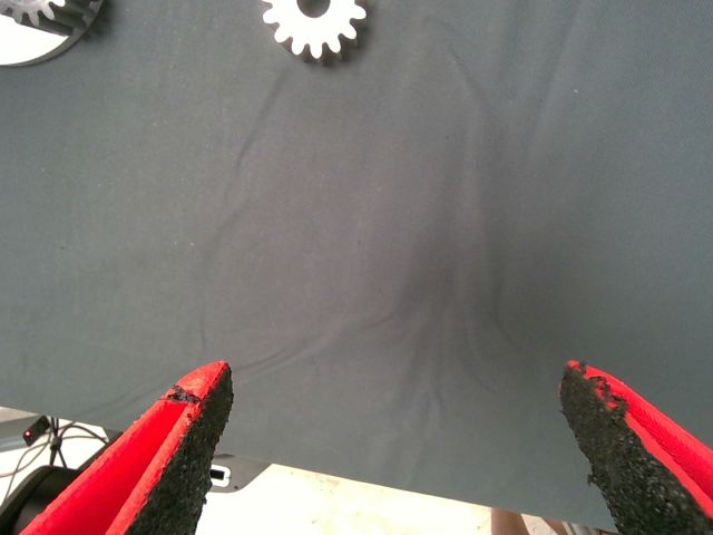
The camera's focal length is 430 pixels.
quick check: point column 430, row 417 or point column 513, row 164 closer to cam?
point column 513, row 164
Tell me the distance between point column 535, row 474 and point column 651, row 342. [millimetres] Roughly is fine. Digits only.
126
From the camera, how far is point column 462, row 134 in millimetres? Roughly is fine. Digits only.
243
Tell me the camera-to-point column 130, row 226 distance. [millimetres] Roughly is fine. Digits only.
261
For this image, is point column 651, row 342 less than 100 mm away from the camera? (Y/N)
N.
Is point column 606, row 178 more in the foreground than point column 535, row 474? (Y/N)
Y.
